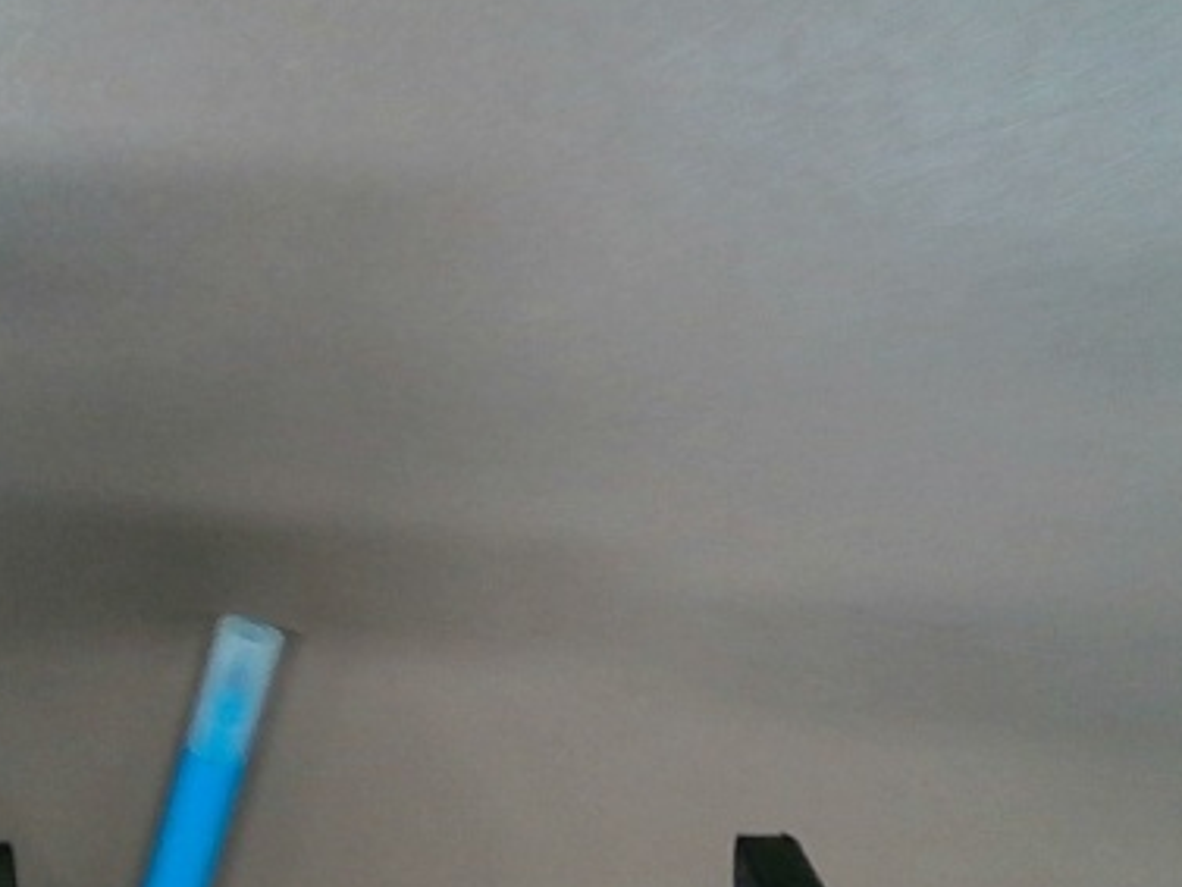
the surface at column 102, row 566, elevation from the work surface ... 0 mm
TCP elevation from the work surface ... 138 mm
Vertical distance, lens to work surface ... 283 mm
